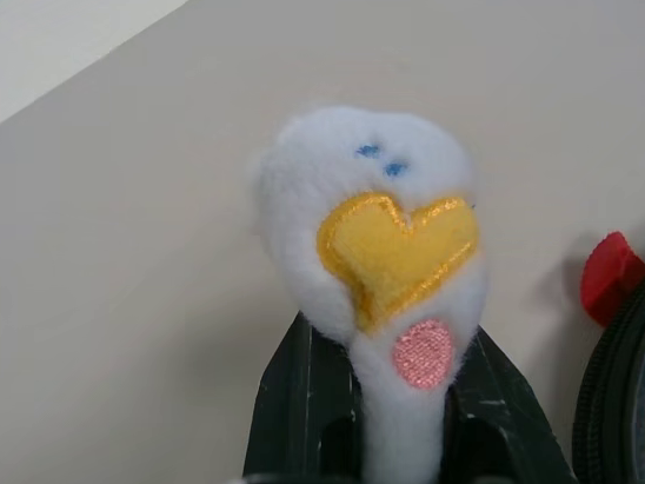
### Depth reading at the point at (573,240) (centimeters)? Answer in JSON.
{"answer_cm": 15}

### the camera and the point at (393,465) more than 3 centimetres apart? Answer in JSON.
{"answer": true}

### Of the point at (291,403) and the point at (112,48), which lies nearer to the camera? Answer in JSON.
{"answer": "point at (291,403)"}

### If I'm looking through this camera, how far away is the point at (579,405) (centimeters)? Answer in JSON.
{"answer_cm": 12}

